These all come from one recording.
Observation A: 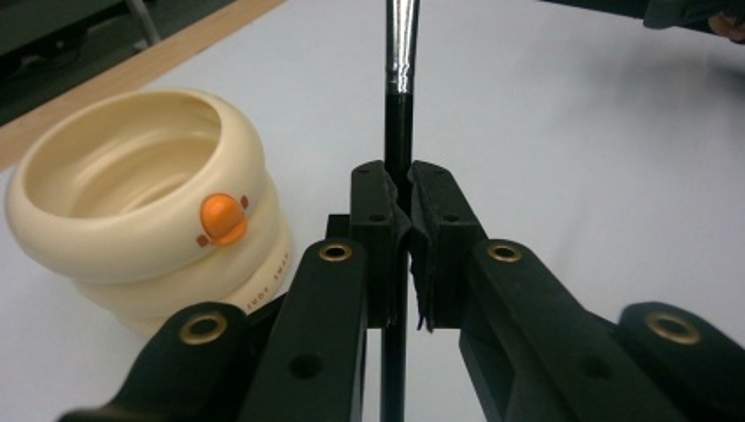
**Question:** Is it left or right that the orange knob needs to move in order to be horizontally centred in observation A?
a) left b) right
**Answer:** b

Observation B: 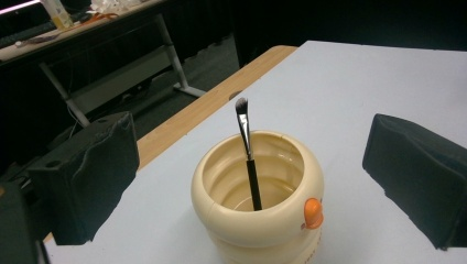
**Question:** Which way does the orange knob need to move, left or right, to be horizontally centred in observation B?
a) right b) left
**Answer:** b

